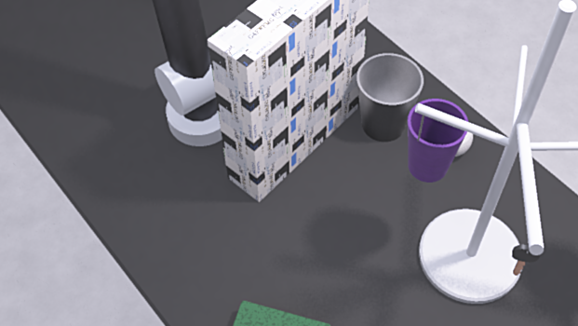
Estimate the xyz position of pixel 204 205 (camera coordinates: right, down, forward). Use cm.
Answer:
(-11.4, 5.7, 104.6)

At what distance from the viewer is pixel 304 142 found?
1053 millimetres

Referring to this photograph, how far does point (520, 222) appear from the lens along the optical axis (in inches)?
40.32

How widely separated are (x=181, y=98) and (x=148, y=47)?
0.782 ft

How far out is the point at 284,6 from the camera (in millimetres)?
862

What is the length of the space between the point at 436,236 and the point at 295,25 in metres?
0.34

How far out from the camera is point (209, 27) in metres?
1.23

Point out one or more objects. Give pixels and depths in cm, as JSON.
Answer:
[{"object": "cup", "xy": [434, 131], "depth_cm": 88.0}, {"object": "key", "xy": [521, 257], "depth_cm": 61.0}, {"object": "box", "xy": [291, 67], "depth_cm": 89.5}]

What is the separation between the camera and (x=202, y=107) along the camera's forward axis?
3.465 feet

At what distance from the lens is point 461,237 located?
1.00m

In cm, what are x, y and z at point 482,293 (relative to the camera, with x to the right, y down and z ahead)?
(23.9, 16.2, 95.4)

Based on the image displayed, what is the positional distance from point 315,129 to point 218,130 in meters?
0.14

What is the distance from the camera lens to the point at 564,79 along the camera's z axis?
2253 millimetres

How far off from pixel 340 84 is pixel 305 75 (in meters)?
0.11

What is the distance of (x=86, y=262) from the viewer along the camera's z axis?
195.0cm
